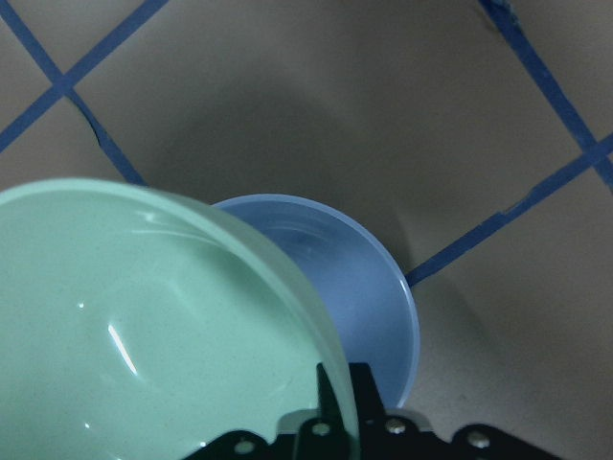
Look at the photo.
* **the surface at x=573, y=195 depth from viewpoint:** 10.6 in
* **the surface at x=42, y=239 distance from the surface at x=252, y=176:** 5.5 in
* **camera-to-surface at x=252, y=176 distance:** 11.2 in
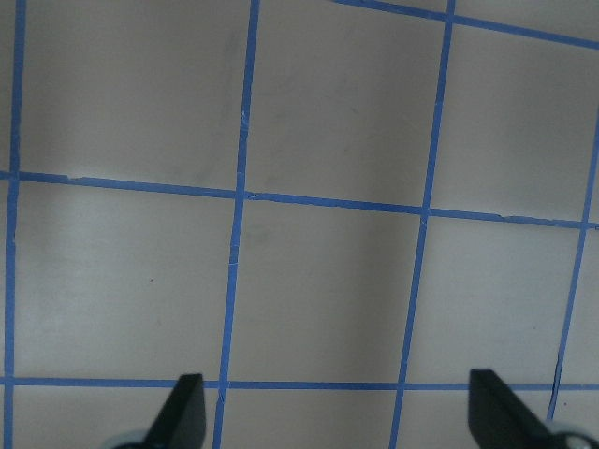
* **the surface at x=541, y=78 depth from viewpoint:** 21.9 in
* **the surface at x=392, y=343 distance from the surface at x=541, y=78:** 15.5 in
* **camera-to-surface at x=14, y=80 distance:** 18.1 in
